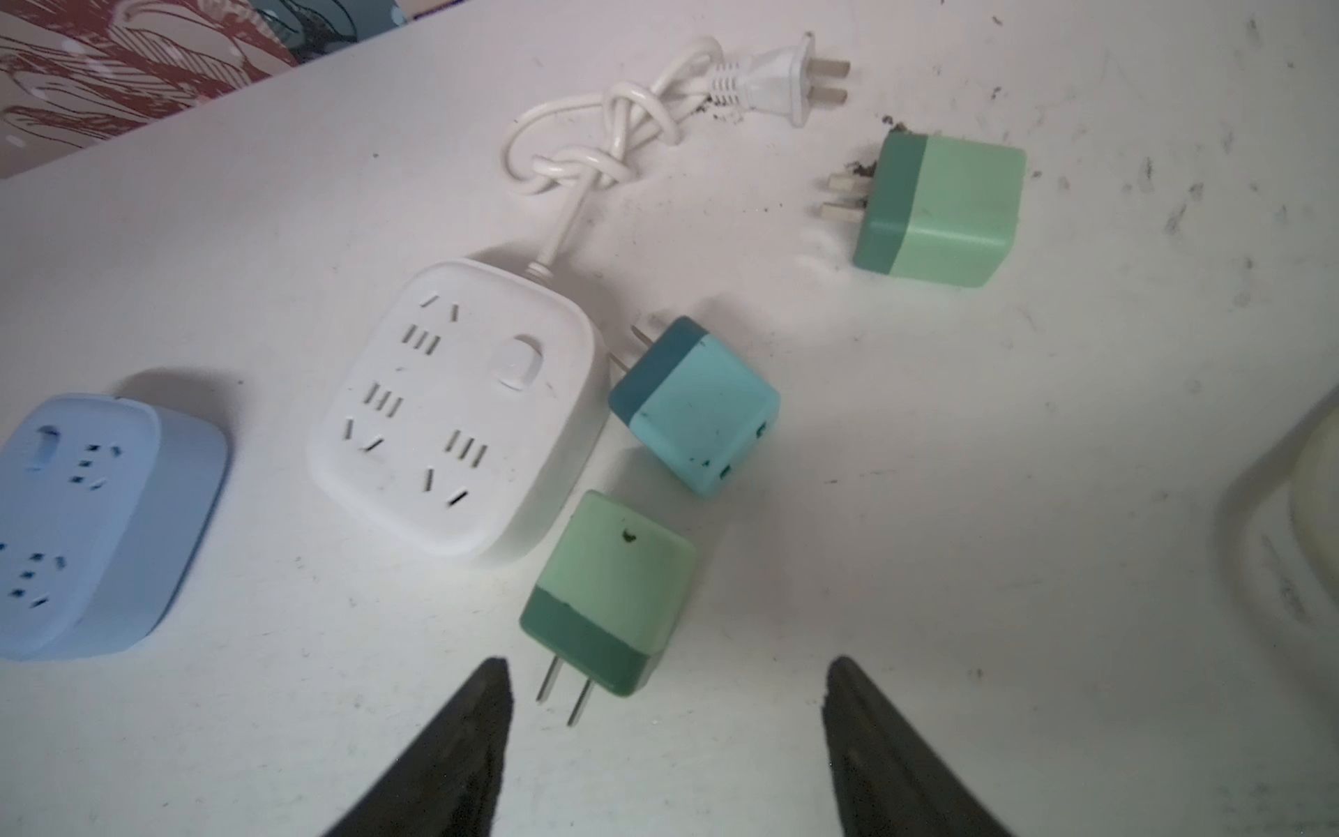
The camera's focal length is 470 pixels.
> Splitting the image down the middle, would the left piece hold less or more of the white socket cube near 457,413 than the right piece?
more
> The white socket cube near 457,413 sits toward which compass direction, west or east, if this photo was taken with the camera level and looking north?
west
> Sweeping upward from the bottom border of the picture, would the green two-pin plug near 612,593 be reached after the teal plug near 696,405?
no
